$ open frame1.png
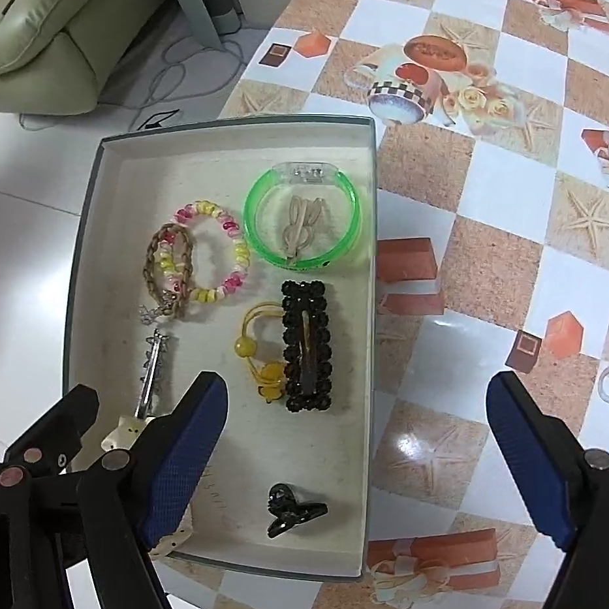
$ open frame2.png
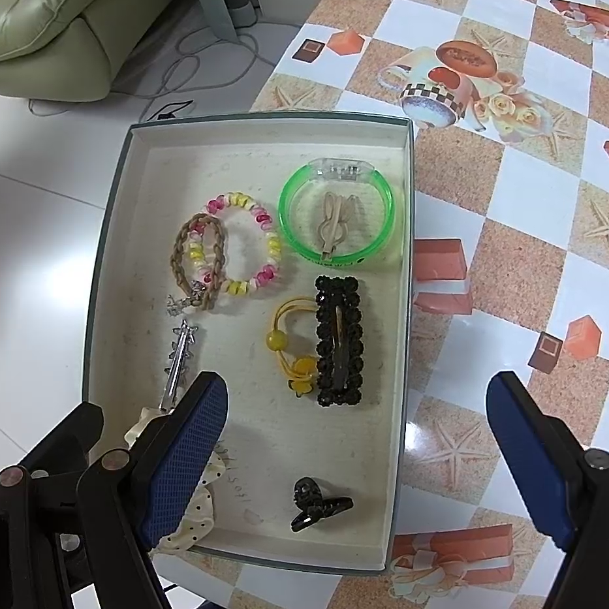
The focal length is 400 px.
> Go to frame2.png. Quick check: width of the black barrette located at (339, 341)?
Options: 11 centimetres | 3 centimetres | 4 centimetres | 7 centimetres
3 centimetres
